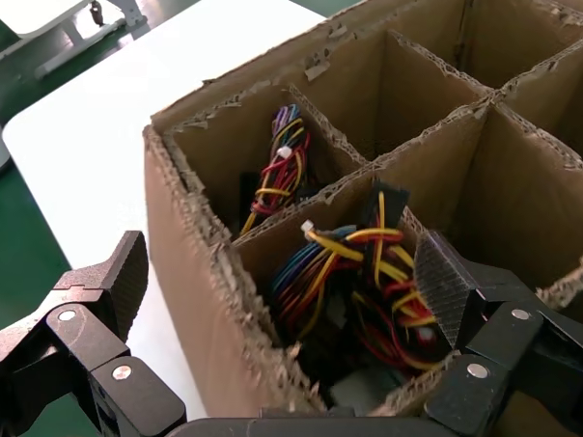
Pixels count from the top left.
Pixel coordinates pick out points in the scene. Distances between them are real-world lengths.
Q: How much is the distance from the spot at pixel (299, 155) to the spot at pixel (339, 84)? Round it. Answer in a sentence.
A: The distance from the spot at pixel (299, 155) to the spot at pixel (339, 84) is 9 cm.
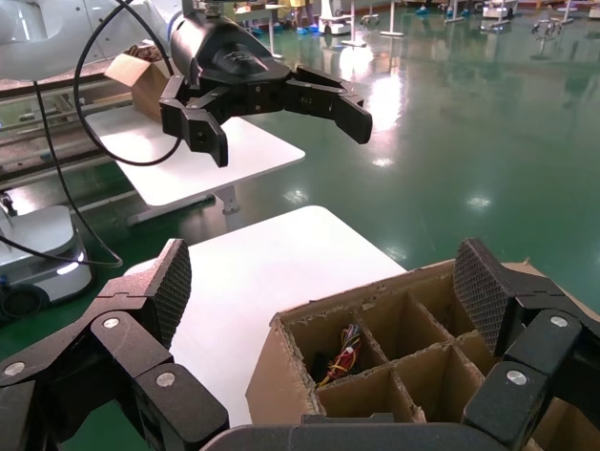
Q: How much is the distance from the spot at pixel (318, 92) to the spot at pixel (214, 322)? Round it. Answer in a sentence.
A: The distance from the spot at pixel (318, 92) to the spot at pixel (214, 322) is 68 cm.
